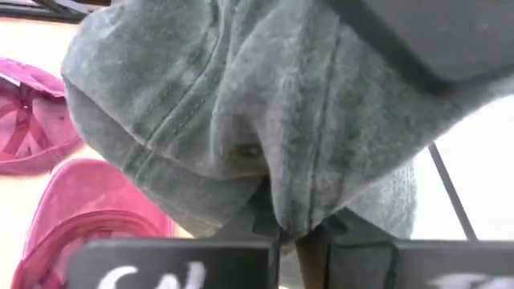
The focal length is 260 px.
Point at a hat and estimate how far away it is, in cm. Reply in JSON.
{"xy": [40, 140], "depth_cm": 37.1}
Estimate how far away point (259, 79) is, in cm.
6.8
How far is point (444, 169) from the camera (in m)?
1.661
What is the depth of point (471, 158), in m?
1.754
